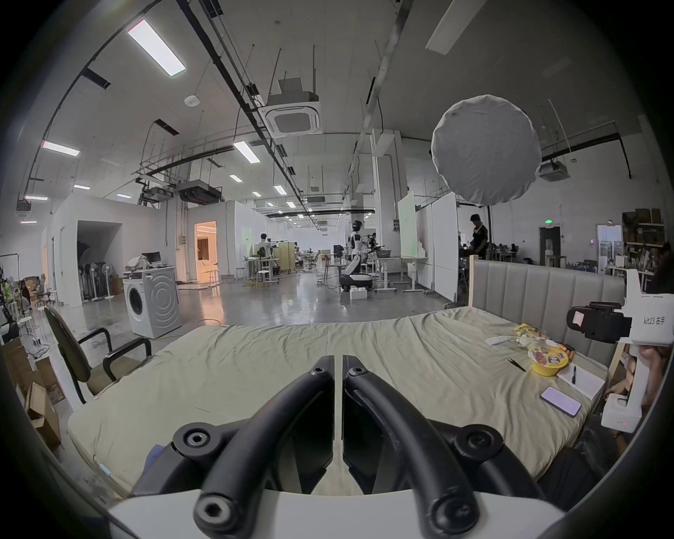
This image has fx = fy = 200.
What's the depth of the spot at <224, 307> in this frame?

~345 cm.

Check: the spot at <391, 160> nearer than 1100 cm to camera?

Yes.

I'd like to know which is nearer the camera: the spot at <476, 317> or the spot at <373, 137>.

The spot at <476, 317>.

Does the spot at <272, 353> fall at a range of less than 30 cm from the camera?

No.

Which object has the greater depth, the spot at <237, 203> or the spot at <463, 372>?

The spot at <237, 203>.

